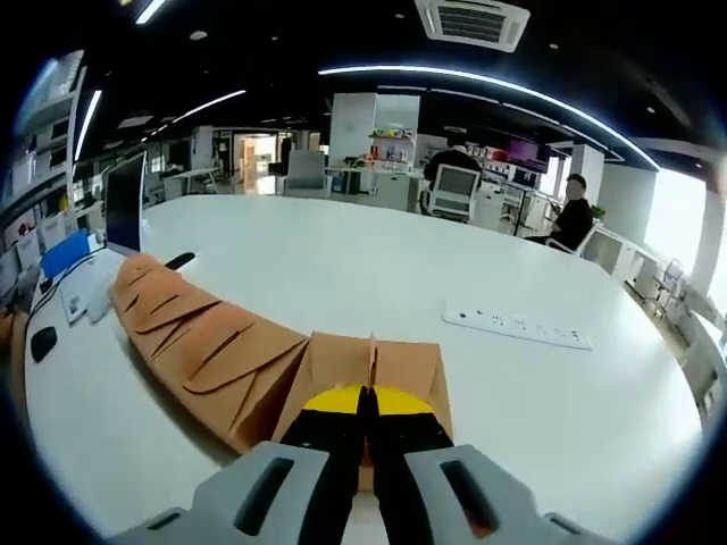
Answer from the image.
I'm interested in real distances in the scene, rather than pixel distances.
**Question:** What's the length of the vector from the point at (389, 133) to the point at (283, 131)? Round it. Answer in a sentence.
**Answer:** Going straight from the point at (389, 133) to the point at (283, 131) covers 285 cm.

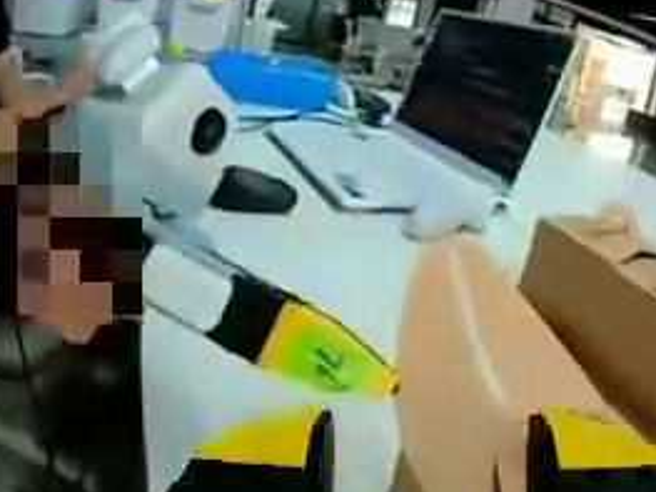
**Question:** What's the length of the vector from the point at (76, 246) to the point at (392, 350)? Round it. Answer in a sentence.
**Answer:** Going straight from the point at (76, 246) to the point at (392, 350) covers 23 cm.

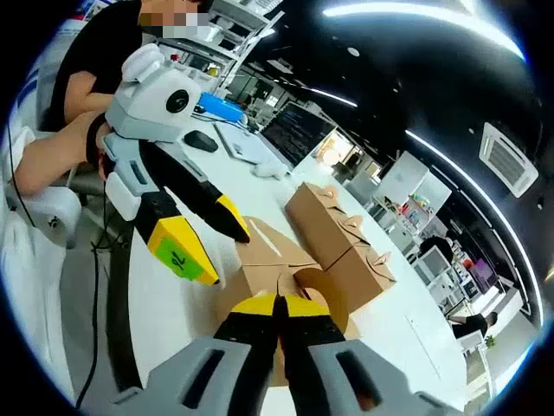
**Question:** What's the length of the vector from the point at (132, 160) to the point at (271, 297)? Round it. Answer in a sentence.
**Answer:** Going straight from the point at (132, 160) to the point at (271, 297) covers 13 cm.

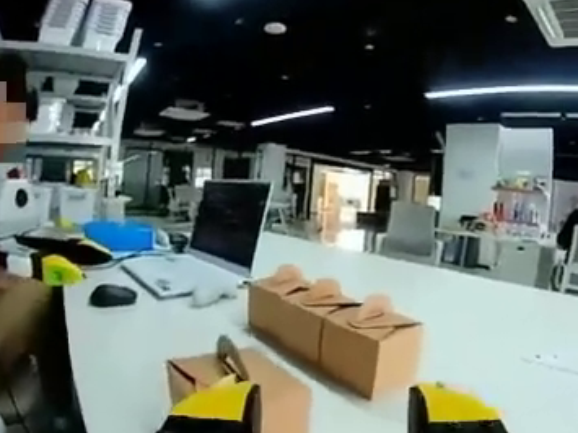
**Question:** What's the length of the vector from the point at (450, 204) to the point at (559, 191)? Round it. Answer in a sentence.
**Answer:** Going straight from the point at (450, 204) to the point at (559, 191) covers 196 cm.

